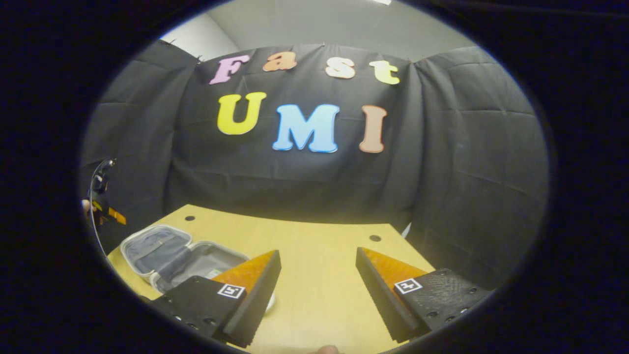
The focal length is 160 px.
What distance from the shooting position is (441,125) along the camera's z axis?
2.005 ft

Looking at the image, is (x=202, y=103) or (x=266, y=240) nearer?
(x=266, y=240)

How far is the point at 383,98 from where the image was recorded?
2.537 feet

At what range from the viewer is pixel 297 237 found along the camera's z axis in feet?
1.81

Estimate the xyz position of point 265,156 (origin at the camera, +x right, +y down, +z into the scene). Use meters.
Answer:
(-0.269, -0.157, 0.808)

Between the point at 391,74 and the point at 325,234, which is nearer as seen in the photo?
the point at 325,234

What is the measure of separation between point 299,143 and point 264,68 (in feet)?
2.25

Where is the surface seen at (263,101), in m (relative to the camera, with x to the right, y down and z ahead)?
(-0.305, -0.542, 0.774)

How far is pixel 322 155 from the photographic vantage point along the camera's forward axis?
2.669 feet

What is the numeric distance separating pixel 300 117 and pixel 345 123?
0.25m

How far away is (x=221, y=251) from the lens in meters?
0.33

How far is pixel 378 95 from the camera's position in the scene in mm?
771

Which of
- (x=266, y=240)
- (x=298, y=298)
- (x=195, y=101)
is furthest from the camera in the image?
(x=195, y=101)

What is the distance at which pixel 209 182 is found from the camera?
0.81 meters

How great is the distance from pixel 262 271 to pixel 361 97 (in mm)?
996

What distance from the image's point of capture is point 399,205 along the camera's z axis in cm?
83.6

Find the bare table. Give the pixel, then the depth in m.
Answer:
(314,255), 0.453 m

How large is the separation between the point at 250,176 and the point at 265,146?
209mm
